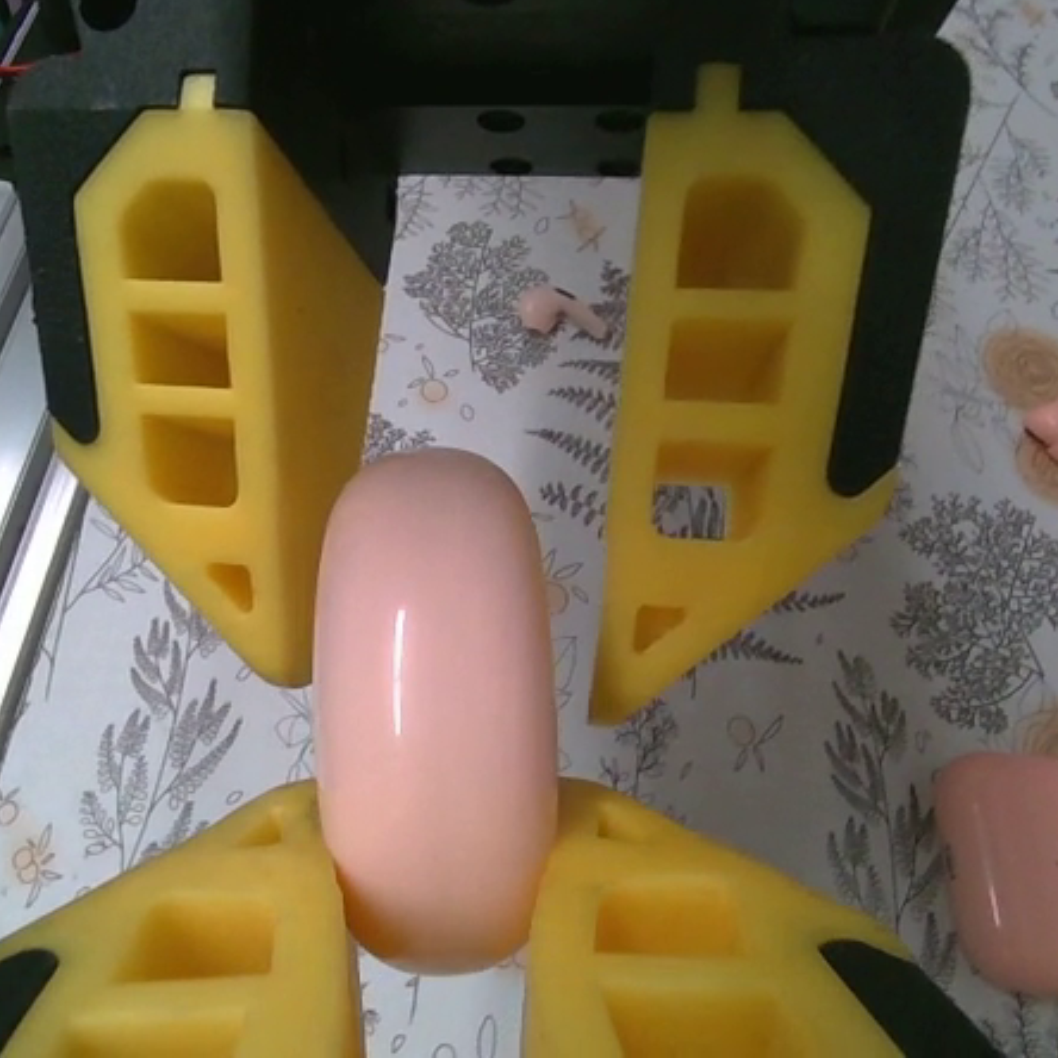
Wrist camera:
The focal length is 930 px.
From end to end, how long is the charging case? 4.6 centimetres
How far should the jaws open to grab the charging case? 2.0 centimetres
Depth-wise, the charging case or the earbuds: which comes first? The charging case
